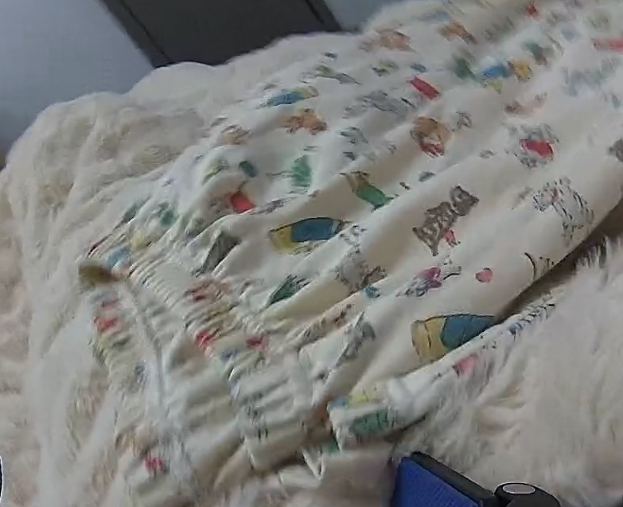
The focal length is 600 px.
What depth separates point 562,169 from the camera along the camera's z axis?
176 mm

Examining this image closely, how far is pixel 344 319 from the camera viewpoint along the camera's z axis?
7.05 inches

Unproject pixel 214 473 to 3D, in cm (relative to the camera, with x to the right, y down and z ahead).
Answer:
(-2.7, 6.4, 16.4)

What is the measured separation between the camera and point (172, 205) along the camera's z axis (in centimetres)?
26.3

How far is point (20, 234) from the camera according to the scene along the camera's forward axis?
2.238 ft

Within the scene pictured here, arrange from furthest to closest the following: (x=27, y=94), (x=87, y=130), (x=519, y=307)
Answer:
(x=27, y=94)
(x=87, y=130)
(x=519, y=307)

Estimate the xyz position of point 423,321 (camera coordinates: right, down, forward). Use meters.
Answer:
(0.031, 0.018, 0.162)

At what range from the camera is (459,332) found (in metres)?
0.158

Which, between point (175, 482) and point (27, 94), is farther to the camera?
point (27, 94)

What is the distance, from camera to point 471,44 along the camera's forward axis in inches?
11.92

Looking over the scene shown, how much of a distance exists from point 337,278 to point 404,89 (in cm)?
12.9

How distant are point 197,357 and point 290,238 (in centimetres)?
6.0

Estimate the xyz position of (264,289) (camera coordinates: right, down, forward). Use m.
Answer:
(-0.016, 0.012, 0.208)

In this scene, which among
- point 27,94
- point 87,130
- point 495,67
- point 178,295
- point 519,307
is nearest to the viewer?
point 519,307

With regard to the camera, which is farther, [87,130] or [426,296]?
[87,130]

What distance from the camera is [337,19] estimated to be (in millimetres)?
2534

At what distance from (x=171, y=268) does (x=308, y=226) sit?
57mm

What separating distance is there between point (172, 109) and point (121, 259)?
0.467m

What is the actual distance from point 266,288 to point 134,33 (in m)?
2.082

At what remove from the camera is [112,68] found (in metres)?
2.002

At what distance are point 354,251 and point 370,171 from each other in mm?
53

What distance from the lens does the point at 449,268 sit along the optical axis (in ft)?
0.564

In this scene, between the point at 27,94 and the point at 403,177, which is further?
the point at 27,94
